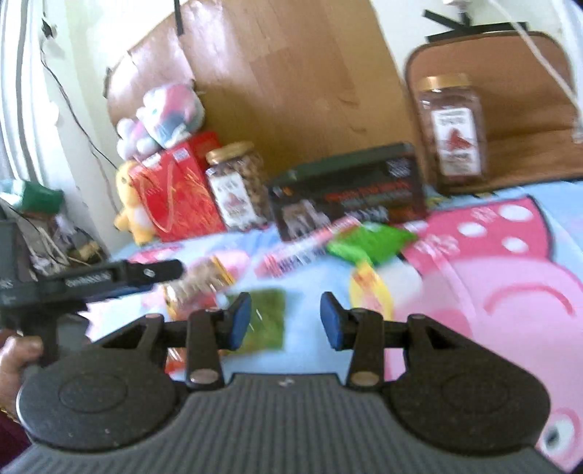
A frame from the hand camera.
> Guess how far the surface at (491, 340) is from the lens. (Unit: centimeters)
approximately 12.7 cm
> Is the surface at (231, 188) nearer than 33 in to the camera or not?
yes
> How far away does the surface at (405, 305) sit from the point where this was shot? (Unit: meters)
approximately 0.191 m
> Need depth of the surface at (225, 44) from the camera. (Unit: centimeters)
approximately 46.2 cm
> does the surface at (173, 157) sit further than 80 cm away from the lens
no
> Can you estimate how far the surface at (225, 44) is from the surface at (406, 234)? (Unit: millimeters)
approximately 514 mm
